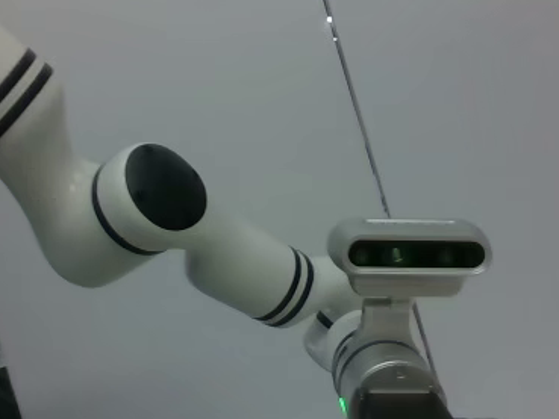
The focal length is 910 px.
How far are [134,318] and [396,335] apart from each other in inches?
15.71

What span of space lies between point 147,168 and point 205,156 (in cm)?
36.5

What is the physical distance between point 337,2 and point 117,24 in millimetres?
219

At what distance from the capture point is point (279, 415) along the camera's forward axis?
929mm

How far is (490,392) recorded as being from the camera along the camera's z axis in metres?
0.921

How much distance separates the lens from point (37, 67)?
0.546 metres

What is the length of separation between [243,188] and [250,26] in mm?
161

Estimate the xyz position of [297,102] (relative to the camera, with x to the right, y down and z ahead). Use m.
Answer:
(0.018, -0.107, 0.915)

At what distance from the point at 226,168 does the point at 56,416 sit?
0.309 metres

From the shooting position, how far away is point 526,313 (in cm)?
91.8

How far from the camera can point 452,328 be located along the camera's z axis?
0.921 meters

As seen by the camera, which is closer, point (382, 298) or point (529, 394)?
point (382, 298)

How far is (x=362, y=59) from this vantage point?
914 millimetres

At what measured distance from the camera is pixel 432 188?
36.08 inches

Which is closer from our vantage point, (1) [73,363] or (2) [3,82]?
(2) [3,82]

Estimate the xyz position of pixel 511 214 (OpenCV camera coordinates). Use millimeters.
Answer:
(230, 5, 915)

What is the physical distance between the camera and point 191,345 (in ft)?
3.049

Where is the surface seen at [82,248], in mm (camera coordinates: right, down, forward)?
(-121, 24, 564)

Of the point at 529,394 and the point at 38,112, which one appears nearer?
the point at 38,112

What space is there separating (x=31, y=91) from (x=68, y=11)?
0.405 m

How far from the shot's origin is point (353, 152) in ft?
3.004
